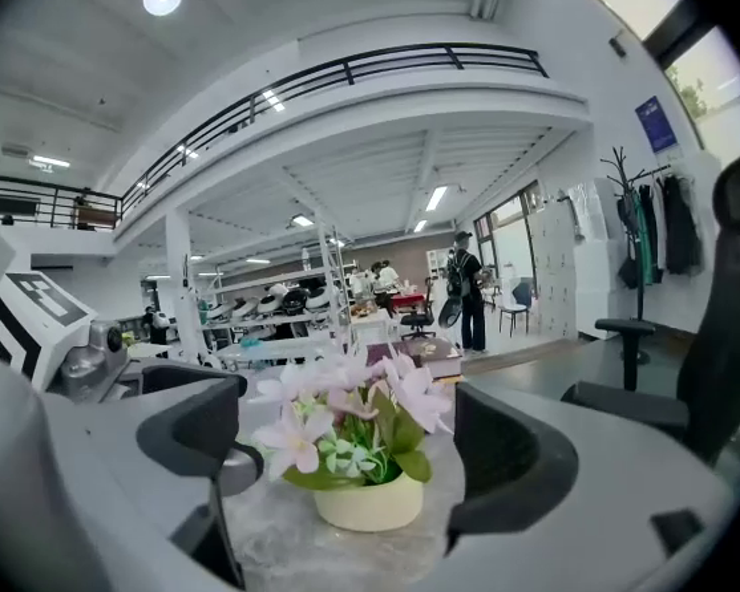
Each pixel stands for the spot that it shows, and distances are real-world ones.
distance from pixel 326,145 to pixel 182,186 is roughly 191.7 centimetres
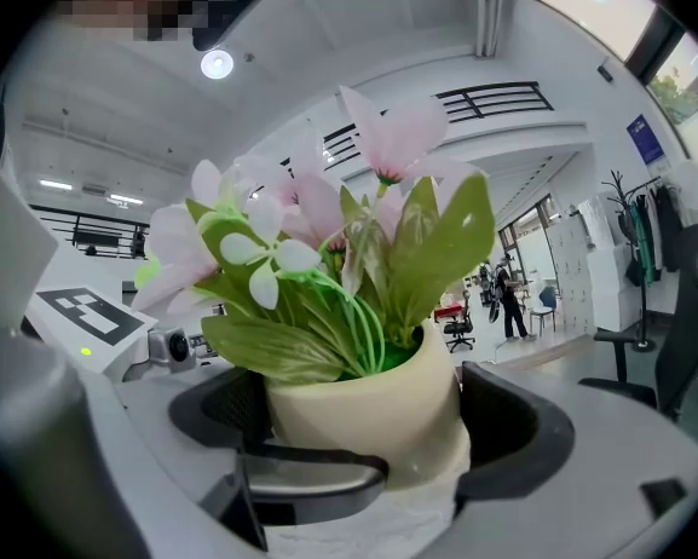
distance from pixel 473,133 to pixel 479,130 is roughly 8.5 centimetres
